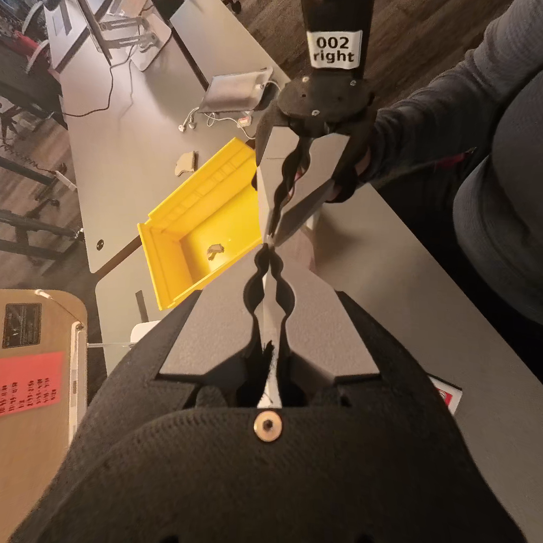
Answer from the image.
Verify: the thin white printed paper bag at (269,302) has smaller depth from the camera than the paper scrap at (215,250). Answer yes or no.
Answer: yes
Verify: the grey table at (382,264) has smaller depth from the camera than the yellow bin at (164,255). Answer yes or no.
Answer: yes
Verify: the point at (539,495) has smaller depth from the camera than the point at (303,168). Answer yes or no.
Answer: no
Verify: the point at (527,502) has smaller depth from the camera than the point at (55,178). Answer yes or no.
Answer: yes
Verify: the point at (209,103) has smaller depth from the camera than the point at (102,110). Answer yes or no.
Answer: yes
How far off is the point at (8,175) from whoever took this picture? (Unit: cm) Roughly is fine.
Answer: 319 centimetres
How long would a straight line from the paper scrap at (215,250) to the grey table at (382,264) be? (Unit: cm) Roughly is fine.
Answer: 33 centimetres
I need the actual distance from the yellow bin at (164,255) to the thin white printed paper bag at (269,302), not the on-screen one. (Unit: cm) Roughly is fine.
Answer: 43 centimetres
